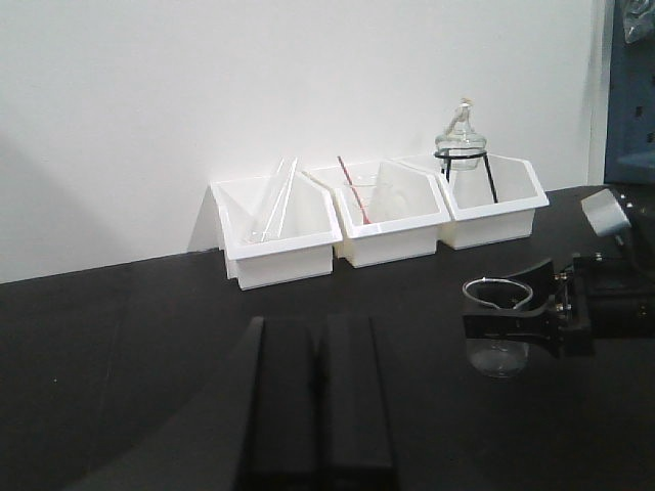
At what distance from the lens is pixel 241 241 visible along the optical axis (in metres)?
0.814

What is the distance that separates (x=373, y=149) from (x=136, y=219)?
0.422 m

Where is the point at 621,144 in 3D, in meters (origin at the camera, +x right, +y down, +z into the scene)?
(0.606, -0.155, 1.011)

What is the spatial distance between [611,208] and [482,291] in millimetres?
163

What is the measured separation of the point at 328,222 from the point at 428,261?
0.157 meters

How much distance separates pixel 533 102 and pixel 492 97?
0.090 meters

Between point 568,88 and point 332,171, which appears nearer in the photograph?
point 332,171

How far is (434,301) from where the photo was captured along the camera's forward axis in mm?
597

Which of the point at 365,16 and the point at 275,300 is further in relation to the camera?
the point at 365,16

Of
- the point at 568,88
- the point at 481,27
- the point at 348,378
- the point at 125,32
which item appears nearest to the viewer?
the point at 348,378

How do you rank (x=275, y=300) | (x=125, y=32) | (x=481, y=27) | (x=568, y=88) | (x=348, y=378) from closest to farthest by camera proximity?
1. (x=348, y=378)
2. (x=275, y=300)
3. (x=125, y=32)
4. (x=481, y=27)
5. (x=568, y=88)

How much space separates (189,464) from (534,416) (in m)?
0.392

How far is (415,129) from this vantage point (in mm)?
918

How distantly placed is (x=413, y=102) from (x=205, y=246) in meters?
0.447

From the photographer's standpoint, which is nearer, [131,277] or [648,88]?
[131,277]

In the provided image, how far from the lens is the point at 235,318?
0.597 metres

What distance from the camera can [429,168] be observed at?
2.999ft

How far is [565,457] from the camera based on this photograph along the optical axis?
34.7cm

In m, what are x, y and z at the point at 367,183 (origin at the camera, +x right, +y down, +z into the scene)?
(0.092, -0.070, 0.905)

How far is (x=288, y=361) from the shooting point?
0.096m

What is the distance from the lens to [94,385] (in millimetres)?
486

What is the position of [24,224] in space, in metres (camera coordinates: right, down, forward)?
(-0.446, 0.003, 0.774)

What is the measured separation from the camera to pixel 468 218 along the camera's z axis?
72.1 cm
